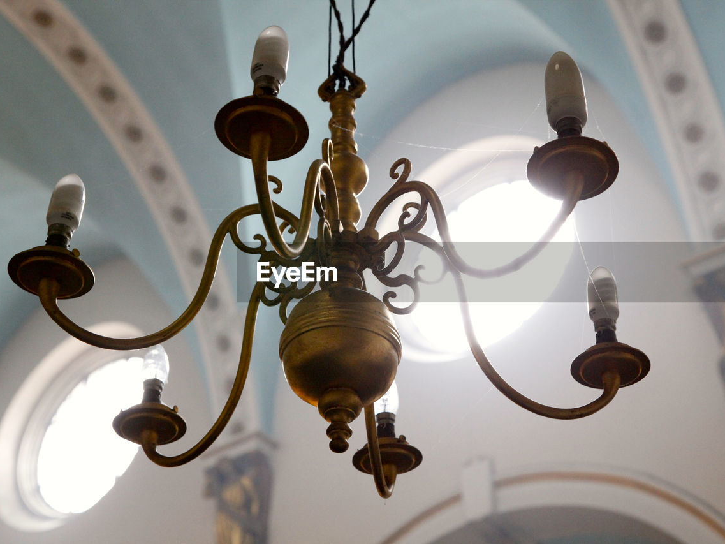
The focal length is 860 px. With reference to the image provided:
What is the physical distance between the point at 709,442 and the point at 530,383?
3.22ft

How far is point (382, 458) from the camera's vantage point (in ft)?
8.15

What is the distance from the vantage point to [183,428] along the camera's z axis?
7.74 feet

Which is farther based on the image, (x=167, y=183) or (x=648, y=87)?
(x=167, y=183)

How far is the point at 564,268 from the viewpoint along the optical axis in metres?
5.00

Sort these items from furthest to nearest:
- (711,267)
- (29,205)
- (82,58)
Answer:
(29,205) > (82,58) > (711,267)

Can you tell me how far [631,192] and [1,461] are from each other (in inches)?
209

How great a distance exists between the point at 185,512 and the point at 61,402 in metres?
2.12

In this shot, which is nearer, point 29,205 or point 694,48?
point 694,48

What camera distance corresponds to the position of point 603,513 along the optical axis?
415cm

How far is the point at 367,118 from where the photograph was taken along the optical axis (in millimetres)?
6129

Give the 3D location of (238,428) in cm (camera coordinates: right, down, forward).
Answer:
(-80, 101, 556)

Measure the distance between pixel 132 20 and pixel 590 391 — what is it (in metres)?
3.56

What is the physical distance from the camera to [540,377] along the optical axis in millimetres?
4644

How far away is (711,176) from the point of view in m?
4.38

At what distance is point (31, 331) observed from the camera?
7.76 m

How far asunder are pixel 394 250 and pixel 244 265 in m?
1.02

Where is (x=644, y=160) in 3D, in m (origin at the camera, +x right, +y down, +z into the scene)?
(1.63, -0.64, 4.97)

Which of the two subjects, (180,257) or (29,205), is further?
(29,205)

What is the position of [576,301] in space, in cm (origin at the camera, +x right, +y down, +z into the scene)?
(119, 16, 480)

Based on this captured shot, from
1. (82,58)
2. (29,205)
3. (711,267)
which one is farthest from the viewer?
(29,205)

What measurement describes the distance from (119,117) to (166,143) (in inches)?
14.4

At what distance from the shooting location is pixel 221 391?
18.7ft
